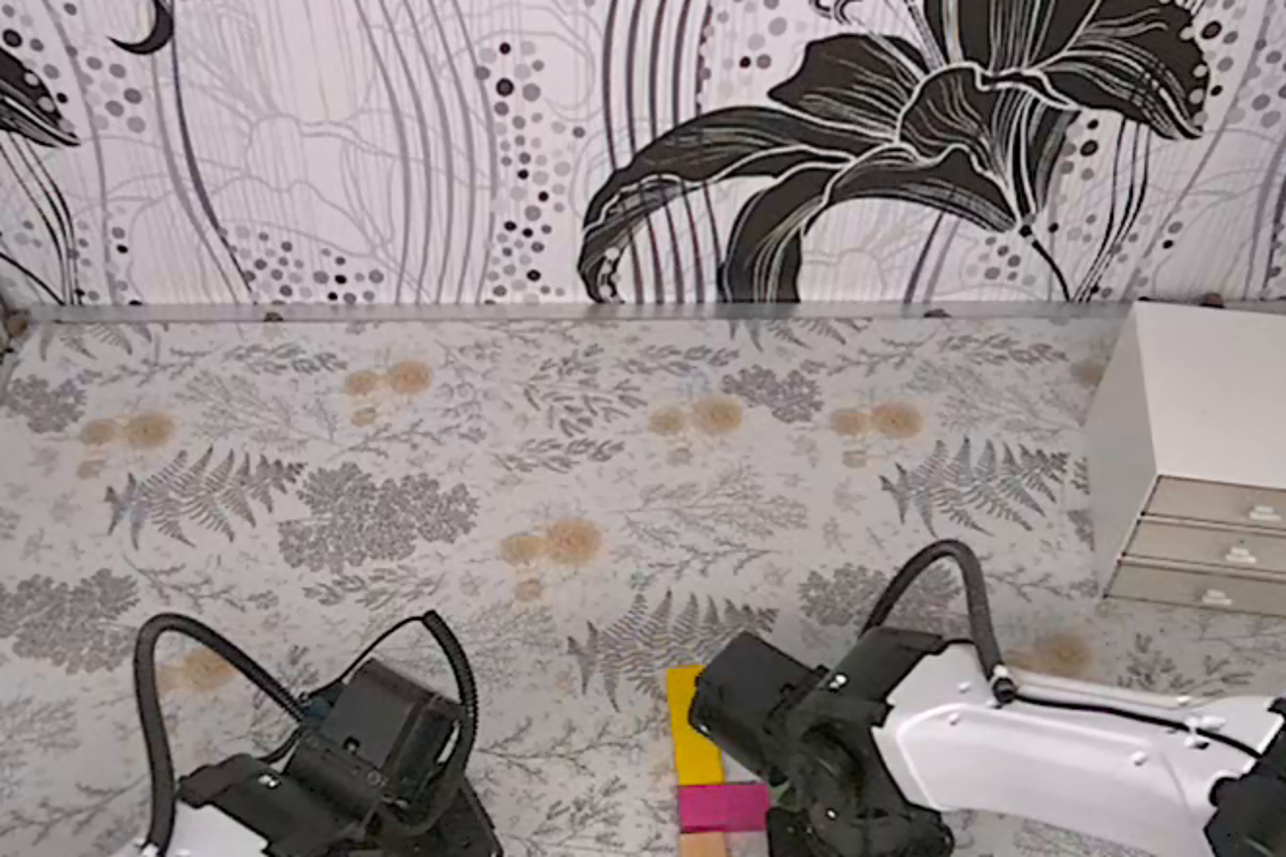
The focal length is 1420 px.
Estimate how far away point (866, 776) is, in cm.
66.8
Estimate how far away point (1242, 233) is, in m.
1.224
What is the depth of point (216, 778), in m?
0.635
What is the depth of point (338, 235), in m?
1.213
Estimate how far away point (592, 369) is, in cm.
120.5
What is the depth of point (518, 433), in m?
1.155
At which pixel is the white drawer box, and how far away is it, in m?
(1244, 481), 0.922 m
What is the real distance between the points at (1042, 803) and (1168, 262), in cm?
78.7
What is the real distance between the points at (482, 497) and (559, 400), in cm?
11.8
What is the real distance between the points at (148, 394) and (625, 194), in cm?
43.4
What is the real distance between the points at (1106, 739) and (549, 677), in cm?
51.3
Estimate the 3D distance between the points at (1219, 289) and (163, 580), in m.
0.938
